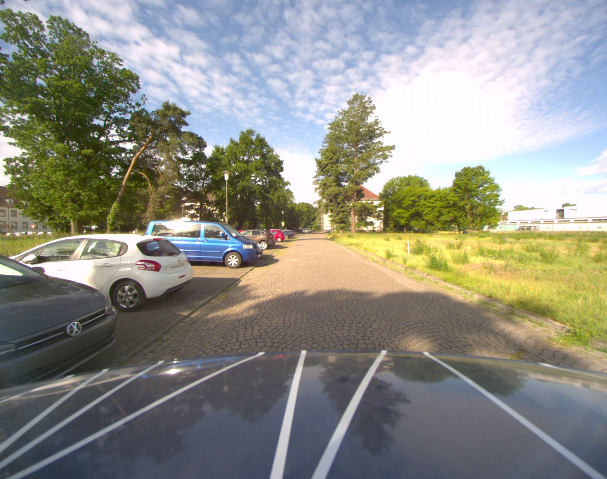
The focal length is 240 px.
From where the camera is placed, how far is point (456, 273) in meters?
7.62

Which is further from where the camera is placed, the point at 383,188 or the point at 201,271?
the point at 383,188

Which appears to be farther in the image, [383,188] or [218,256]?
[383,188]

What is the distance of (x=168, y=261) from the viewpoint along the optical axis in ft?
16.8

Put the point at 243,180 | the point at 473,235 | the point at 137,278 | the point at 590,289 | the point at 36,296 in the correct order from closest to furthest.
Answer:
the point at 36,296, the point at 137,278, the point at 590,289, the point at 473,235, the point at 243,180

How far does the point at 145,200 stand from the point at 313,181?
33.1 meters

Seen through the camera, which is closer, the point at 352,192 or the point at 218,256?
the point at 218,256

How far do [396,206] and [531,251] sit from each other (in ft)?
166

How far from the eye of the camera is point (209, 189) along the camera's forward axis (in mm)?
51497

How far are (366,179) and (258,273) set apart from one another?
1753 inches

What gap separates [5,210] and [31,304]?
386 ft

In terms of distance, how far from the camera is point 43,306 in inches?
106

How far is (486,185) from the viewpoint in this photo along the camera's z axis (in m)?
38.2

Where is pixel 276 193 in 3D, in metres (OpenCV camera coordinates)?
(-6.79, -11.58, 59.07)

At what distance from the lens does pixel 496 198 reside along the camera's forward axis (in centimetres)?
3497

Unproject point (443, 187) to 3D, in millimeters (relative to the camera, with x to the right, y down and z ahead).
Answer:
(29123, -10816, 48822)

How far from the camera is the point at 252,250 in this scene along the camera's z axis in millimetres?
10075

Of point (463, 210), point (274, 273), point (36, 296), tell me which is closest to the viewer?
point (36, 296)

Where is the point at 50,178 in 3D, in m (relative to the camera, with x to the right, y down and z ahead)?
(-31.79, -7.65, 29.80)

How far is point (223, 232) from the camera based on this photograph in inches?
385

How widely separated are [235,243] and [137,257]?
5057mm

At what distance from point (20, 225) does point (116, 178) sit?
272 feet

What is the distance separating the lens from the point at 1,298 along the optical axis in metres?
2.73
